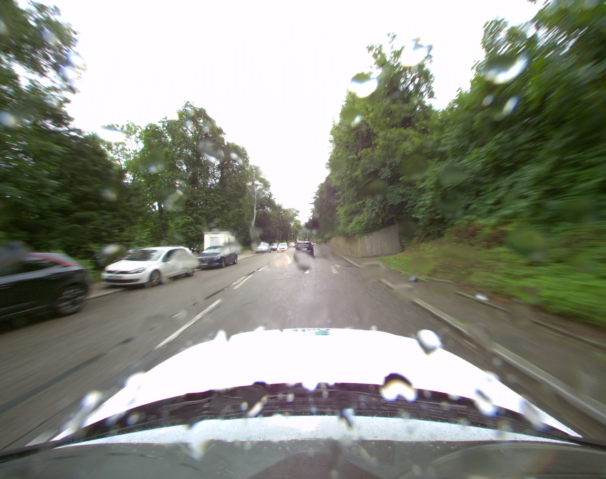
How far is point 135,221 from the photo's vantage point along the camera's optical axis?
39.8 ft

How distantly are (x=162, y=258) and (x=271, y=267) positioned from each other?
623 centimetres

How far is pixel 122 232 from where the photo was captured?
38.1 ft

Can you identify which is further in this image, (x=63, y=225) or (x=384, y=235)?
(x=384, y=235)

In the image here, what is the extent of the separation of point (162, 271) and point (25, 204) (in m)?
4.67

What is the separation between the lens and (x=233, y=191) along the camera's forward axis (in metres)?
37.0

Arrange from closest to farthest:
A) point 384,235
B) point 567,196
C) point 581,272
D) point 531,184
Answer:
point 581,272, point 567,196, point 531,184, point 384,235

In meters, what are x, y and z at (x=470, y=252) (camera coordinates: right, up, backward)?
(5.12, -0.40, -7.07)

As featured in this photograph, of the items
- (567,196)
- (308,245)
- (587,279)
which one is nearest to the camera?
(587,279)

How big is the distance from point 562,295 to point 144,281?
11.3 meters

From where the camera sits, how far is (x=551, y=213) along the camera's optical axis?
17.6ft

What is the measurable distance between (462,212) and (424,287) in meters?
3.87

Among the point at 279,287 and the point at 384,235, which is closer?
the point at 279,287

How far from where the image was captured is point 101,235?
34.0 feet

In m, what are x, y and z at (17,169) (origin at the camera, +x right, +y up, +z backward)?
(-8.94, 2.15, -7.59)

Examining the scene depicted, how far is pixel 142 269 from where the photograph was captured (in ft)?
29.4

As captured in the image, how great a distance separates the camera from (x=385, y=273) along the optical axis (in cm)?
997

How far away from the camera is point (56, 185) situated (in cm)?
922

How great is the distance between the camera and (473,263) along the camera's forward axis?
651 centimetres

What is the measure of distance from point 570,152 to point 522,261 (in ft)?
10.1

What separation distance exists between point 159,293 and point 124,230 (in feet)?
18.7

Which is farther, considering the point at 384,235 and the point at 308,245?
the point at 308,245

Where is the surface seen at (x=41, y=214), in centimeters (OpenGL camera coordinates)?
(-1009, 95, -933)
